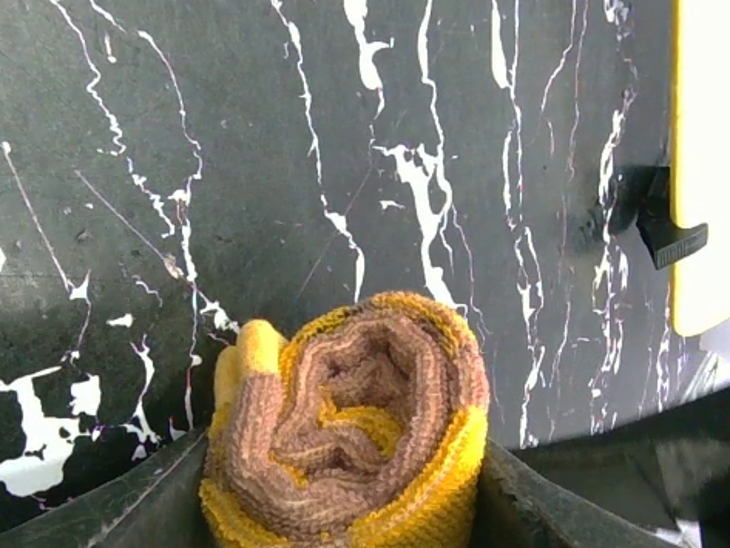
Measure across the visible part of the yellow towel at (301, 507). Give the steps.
Real span ≈ 5.1 cm
Edges: (203, 508), (474, 506)
Span in pixels = sqrt((474 - 203)^2 + (508 - 506)^2) = 271 px
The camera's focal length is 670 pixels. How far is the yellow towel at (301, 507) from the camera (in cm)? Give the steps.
Distance = focal length * real span / span in pixels = 670 * 5.1 / 271 = 12.6 cm
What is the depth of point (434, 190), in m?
0.202
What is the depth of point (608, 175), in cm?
32.0
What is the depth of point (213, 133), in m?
0.134
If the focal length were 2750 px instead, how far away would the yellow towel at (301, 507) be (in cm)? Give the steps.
Distance = focal length * real span / span in pixels = 2750 * 5.1 / 271 = 51.8 cm
